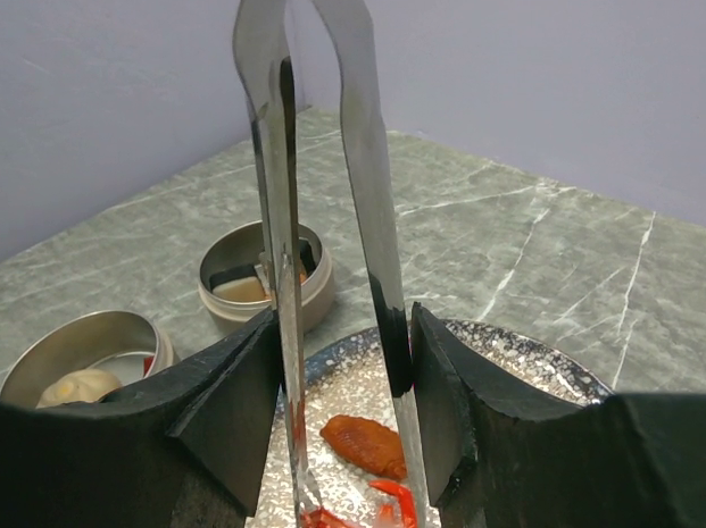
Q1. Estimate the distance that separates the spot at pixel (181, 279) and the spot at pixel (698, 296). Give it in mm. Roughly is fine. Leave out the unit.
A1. 478

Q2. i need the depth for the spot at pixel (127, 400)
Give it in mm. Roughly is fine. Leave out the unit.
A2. 73

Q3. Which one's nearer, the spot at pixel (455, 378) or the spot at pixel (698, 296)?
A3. spot at pixel (455, 378)

